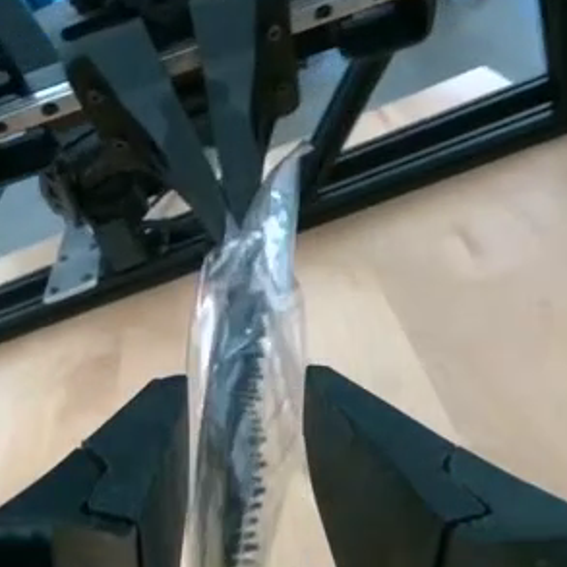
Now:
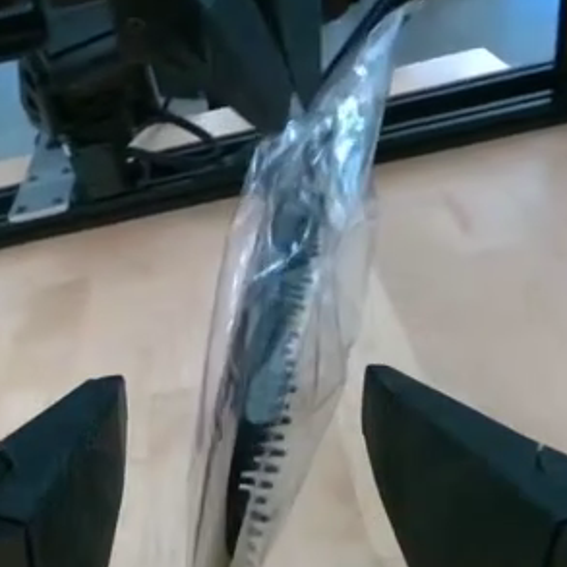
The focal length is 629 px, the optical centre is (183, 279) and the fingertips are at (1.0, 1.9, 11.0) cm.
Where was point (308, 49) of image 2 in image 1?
[242, 167]
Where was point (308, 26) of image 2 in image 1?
[241, 148]
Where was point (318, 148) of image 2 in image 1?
[252, 255]
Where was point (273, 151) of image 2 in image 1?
[218, 260]
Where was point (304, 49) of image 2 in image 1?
[238, 168]
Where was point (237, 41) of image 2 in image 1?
[180, 171]
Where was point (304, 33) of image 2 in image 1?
[237, 155]
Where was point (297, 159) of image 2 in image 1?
[237, 265]
